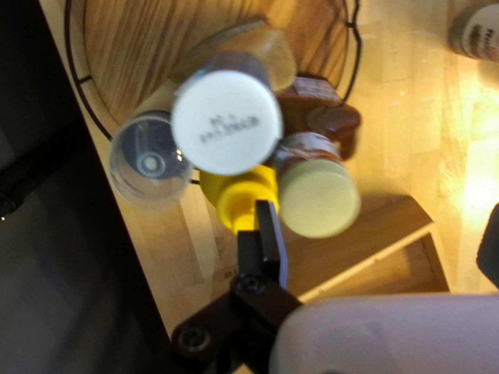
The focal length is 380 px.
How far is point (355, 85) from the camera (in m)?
0.364
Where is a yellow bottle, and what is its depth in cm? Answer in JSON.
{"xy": [233, 193], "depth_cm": 22.6}
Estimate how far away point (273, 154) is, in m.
0.189
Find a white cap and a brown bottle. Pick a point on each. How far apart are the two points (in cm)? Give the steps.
White cap: at (226, 110), depth ≈ 14.0 cm
Brown bottle: at (316, 112), depth ≈ 22.7 cm
Difference across the image ≈ 5.8 cm
Depth difference = 22.7 - 14.0 = 8.7 cm
Straight-line distance = √(difference across the image² + depth difference²) = √(5.8² + 8.7²) = 10.5 cm
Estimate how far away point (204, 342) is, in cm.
9.3
